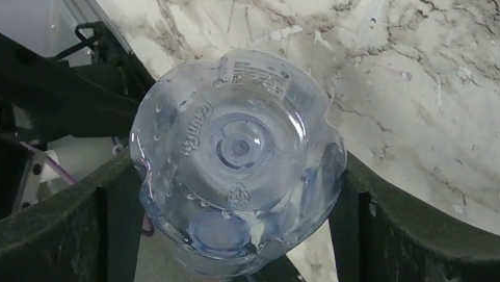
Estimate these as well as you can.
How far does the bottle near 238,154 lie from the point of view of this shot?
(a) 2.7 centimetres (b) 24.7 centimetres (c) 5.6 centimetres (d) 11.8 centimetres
d
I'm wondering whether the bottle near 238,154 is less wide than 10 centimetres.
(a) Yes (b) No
a
